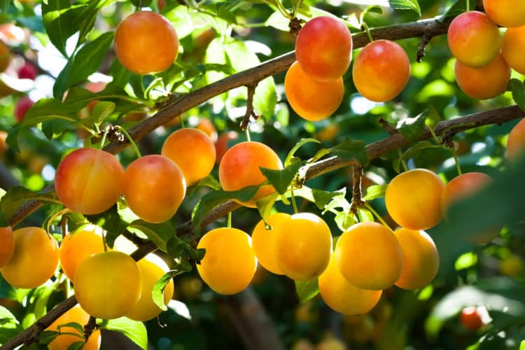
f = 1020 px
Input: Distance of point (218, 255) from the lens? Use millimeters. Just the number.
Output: 518
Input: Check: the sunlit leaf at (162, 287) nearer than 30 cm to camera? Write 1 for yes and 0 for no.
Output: 0
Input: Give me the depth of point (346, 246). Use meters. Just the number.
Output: 0.490
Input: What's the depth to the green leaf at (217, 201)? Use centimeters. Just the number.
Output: 48.2
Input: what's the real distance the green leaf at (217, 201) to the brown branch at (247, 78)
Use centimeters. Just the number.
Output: 8.8
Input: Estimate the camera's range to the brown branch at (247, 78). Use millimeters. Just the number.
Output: 542
